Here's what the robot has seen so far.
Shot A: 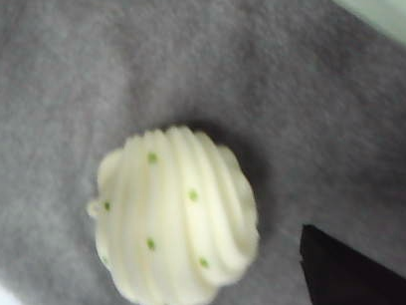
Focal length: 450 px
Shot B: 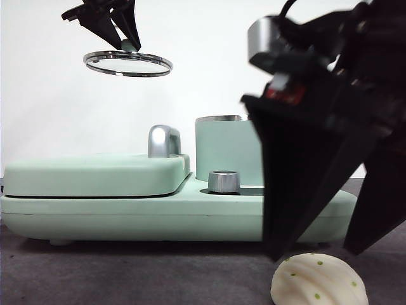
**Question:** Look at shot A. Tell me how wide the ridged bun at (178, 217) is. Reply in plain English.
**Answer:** I'd say 5.4 centimetres.

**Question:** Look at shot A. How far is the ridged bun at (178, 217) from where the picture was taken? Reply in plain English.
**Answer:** Looks like 13.5 centimetres.

